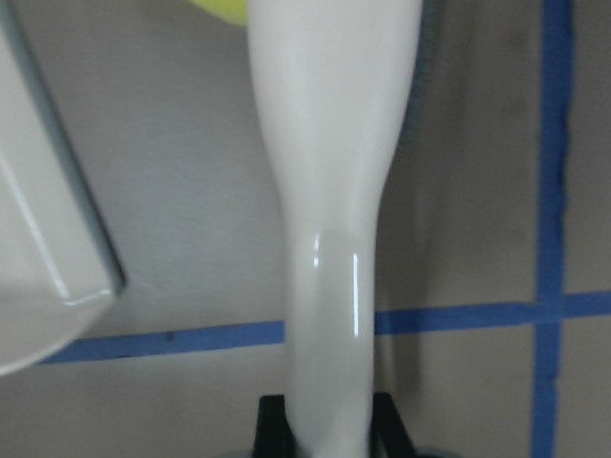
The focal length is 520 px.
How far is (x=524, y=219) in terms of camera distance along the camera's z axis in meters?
0.180

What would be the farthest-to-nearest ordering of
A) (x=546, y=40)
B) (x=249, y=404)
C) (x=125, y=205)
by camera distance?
(x=249, y=404)
(x=125, y=205)
(x=546, y=40)

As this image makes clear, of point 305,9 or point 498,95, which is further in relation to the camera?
point 498,95

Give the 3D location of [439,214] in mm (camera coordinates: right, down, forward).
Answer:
(46, -5, 180)

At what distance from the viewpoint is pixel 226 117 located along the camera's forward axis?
0.555 ft

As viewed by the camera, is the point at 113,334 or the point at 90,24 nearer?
the point at 90,24

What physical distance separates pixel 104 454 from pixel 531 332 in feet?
0.597

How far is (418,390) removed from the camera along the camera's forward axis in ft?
0.676

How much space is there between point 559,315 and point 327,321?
0.105 meters

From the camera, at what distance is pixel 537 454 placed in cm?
21.6

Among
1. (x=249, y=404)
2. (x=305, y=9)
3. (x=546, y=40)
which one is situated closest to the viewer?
(x=305, y=9)

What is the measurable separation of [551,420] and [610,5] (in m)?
0.152

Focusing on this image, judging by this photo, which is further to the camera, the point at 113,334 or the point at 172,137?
the point at 113,334

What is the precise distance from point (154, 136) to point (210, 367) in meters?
0.092

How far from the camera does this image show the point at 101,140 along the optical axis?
17.2 cm

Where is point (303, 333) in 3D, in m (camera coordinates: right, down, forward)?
(-0.001, 0.027, 0.136)

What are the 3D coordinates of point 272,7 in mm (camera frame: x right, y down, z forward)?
(-8, -50, 120)

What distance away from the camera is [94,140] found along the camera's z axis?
0.173 meters

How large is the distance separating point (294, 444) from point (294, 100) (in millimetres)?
89

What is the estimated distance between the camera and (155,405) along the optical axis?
21.2 cm

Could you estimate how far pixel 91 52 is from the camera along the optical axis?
162 millimetres

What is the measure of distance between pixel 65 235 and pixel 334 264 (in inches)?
4.20

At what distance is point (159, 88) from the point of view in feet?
0.545
